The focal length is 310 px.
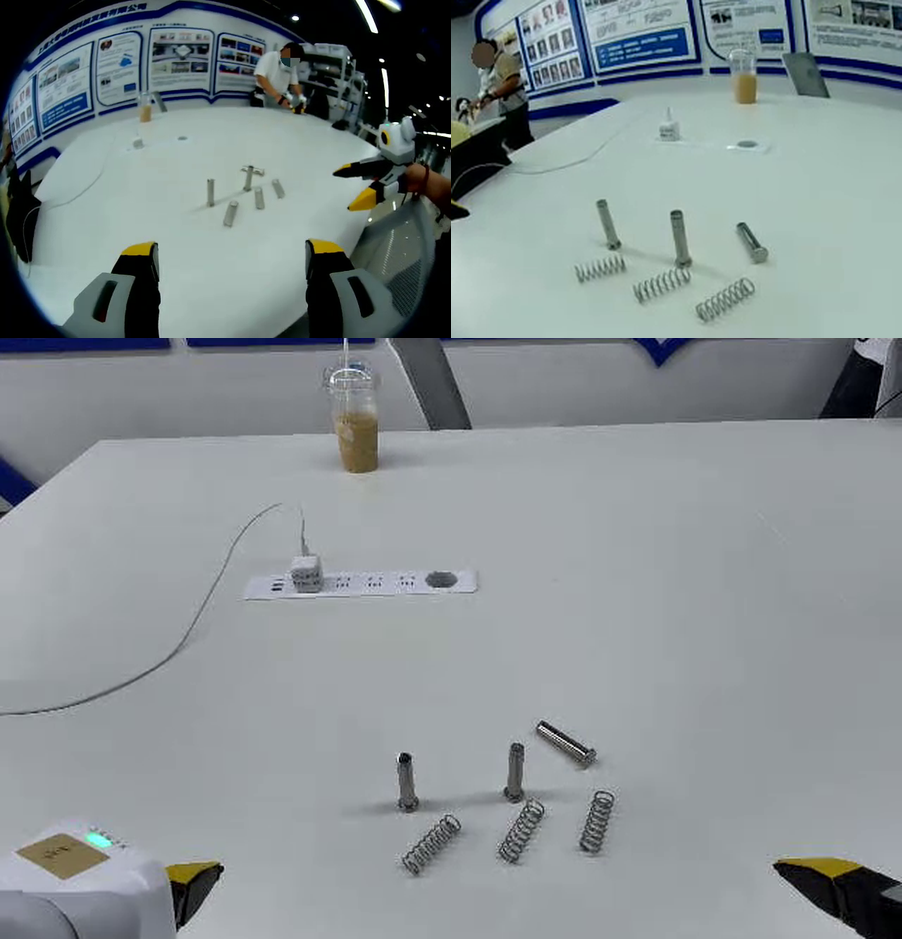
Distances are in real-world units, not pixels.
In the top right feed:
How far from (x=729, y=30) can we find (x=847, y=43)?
874 mm

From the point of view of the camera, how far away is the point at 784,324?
7.96 inches

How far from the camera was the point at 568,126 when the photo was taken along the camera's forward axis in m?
1.011

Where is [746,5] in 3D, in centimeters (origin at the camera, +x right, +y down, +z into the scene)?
(51.1, -123.6, 197.6)

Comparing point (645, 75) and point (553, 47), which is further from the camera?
point (553, 47)

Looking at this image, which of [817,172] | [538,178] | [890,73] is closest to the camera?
[817,172]

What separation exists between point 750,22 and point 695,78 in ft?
2.244

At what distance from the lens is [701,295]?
24.4 centimetres

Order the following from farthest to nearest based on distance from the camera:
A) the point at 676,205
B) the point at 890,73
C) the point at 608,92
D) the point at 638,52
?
the point at 608,92 → the point at 638,52 → the point at 890,73 → the point at 676,205

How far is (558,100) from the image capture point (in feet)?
11.341

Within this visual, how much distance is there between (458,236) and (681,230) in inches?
16.05

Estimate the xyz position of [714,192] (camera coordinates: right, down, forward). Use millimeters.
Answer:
(53, 32, 415)

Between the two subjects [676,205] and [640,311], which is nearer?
[640,311]

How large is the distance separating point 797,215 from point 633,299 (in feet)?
0.697

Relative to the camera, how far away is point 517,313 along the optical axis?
0.793 feet

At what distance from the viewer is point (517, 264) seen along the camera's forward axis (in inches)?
12.49

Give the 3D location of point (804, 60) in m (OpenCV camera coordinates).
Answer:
(0.577, -0.524, 1.251)

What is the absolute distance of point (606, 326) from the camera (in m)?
0.222

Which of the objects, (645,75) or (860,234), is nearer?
(860,234)

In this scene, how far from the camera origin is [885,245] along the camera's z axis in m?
0.266

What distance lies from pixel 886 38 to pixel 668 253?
2138 millimetres

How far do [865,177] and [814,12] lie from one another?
6.108ft

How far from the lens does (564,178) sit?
1.818 ft
